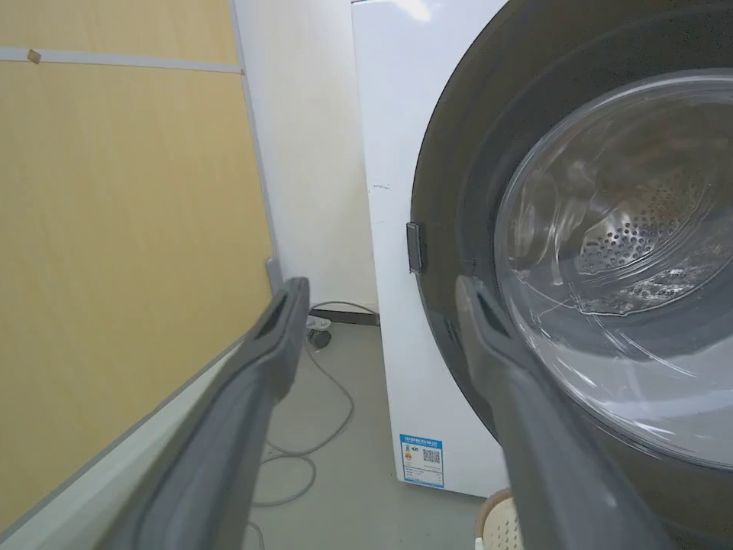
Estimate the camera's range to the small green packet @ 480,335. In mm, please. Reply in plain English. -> I can't find the small green packet in this picture.
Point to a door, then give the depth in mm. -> 653,260, 401 millimeters
